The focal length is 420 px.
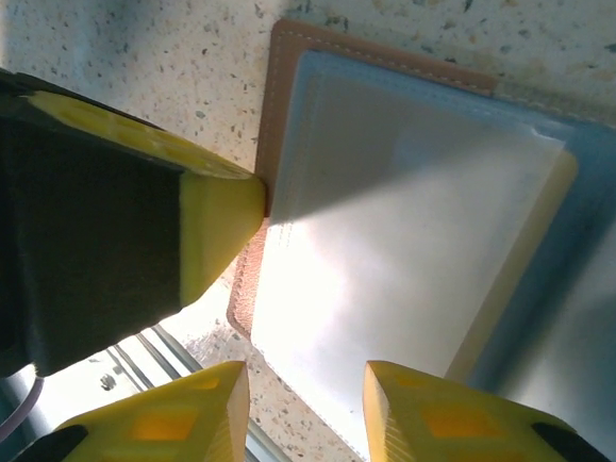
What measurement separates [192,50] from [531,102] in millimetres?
102

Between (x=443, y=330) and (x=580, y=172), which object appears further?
(x=443, y=330)

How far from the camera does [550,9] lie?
0.241ft

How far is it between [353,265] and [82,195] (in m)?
0.062

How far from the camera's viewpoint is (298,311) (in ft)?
0.394

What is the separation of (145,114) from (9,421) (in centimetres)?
21.3

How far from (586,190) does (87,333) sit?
10.3cm

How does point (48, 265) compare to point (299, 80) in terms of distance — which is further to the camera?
point (299, 80)

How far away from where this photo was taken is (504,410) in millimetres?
67

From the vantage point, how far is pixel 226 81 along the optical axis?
12.7 cm

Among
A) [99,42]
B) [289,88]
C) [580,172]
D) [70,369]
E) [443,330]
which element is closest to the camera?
[580,172]

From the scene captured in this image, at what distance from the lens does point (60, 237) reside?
8.1cm

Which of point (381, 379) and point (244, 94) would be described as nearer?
point (381, 379)

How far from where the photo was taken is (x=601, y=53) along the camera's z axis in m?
0.071

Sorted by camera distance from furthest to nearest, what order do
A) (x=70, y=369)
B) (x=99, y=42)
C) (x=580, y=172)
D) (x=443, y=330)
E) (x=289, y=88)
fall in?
(x=70, y=369), (x=99, y=42), (x=289, y=88), (x=443, y=330), (x=580, y=172)

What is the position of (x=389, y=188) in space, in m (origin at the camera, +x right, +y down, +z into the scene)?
(0.018, -0.009, 0.092)

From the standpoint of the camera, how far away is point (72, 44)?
0.179 metres

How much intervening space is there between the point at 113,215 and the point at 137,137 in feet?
0.084

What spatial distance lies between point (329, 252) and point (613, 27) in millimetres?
71

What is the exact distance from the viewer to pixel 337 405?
0.382 ft

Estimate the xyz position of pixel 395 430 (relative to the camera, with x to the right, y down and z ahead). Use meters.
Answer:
(0.014, 0.031, 0.065)

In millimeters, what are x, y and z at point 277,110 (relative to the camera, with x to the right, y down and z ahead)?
(-9, -34, 118)

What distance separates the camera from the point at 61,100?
0.327 feet
